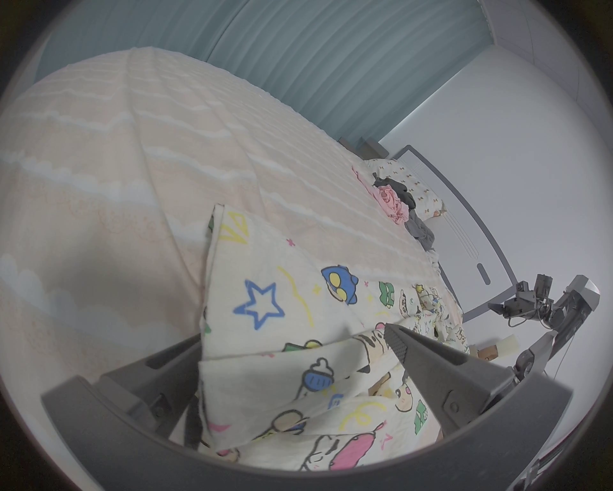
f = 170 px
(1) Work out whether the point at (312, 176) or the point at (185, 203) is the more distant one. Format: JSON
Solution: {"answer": "point at (312, 176)"}
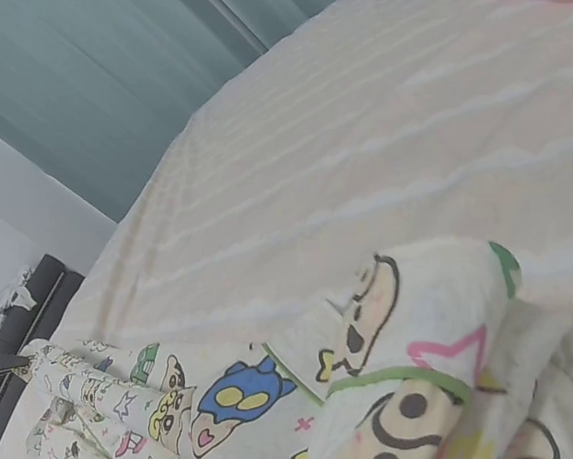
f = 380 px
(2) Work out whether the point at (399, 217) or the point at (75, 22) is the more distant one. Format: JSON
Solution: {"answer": "point at (75, 22)"}
